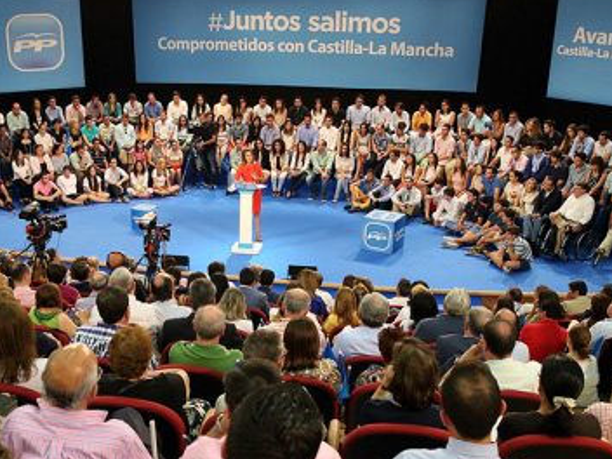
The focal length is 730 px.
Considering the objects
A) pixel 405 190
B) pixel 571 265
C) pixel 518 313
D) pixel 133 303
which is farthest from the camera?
pixel 405 190

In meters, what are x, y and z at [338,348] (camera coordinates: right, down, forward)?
(0.20, 0.78, 4.83)

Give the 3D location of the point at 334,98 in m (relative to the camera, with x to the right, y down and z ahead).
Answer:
(0.53, -2.56, 14.52)

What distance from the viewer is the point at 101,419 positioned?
2.35m

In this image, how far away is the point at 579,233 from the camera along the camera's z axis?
997 centimetres

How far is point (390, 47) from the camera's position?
14180 mm

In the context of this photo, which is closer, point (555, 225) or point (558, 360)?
point (558, 360)

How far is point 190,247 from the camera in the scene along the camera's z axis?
10.0m

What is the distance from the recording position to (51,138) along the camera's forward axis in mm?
12521

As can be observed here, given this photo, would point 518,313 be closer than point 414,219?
Yes

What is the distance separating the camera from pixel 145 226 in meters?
8.69

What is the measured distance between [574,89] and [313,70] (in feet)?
15.3

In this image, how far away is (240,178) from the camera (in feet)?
33.6

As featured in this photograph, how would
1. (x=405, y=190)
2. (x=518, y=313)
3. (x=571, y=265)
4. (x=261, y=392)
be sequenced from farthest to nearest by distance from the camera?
(x=405, y=190) > (x=571, y=265) > (x=518, y=313) > (x=261, y=392)

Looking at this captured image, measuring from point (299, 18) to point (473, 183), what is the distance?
5.32 m

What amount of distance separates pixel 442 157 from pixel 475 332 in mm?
7788

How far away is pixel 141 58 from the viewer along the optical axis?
15228 millimetres

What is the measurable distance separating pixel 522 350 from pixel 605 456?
1.82 meters

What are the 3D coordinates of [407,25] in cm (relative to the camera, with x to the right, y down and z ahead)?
(185, -379, 1398)

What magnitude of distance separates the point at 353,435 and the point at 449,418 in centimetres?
57

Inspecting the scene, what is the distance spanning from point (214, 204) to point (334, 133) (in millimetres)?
2541

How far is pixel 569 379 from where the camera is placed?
3251 mm

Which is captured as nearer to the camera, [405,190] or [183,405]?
[183,405]
